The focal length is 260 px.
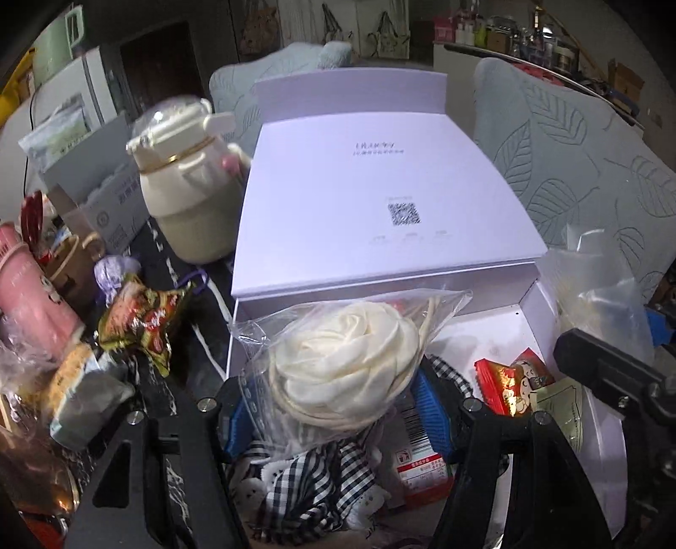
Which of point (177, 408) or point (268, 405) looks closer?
point (268, 405)

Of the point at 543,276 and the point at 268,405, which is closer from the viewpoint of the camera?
the point at 268,405

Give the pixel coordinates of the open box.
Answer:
(607,464)

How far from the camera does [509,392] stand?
0.12 meters

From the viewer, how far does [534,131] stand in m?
0.24

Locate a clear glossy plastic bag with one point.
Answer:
(338,338)

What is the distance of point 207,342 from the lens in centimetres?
19.3

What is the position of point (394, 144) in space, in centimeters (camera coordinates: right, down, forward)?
(5.3, -12.9, 20.8)

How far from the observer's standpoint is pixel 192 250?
8.66 inches

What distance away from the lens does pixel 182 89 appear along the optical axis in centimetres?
210.0

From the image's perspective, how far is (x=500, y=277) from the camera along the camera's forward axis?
0.15m

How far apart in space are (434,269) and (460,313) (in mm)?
61

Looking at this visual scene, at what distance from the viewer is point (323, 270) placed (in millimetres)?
146

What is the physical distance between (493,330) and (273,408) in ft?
0.56

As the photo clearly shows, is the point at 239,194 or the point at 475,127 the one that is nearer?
the point at 239,194

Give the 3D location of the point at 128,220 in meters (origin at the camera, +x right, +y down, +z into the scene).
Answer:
(-0.315, -0.099, 0.289)

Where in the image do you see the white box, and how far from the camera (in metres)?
(380, 202), 0.169 metres

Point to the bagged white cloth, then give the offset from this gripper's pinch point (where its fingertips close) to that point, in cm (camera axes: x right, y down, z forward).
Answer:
(344, 365), offset (0.3, -0.8, -4.6)

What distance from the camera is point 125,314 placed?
0.16 meters

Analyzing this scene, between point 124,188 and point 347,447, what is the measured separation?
1.380ft

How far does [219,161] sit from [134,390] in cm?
20.9
